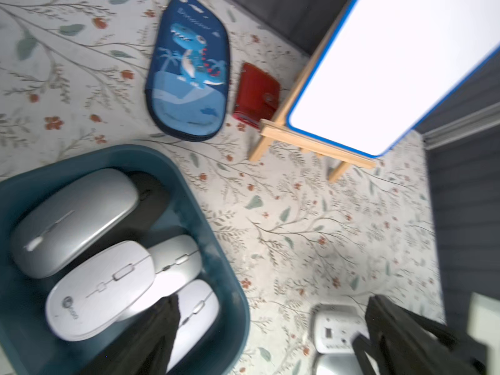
Carrying the blue dinosaur-print case seen at (189, 69) to the mouse seen at (104, 285) means a horizontal move to the left in the frame.
the depth move for the mouse seen at (104, 285) to reach the blue dinosaur-print case seen at (189, 69), relative to the camera, is farther
Sliding the blue dinosaur-print case seen at (189, 69) over to the mouse seen at (104, 285) would move it in the image in this vertical direction: down.
